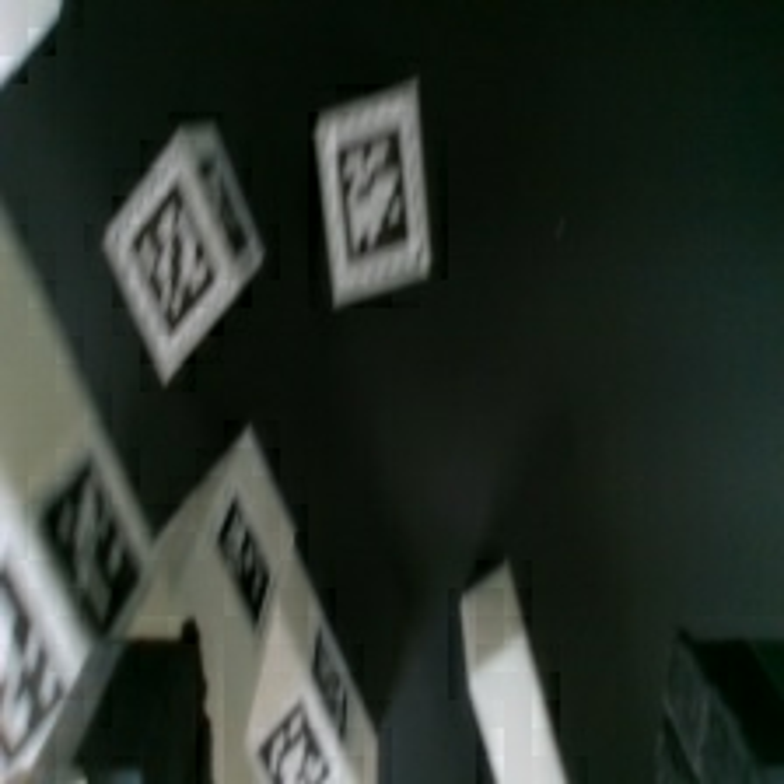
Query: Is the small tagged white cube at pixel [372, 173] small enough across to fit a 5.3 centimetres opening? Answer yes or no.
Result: Yes
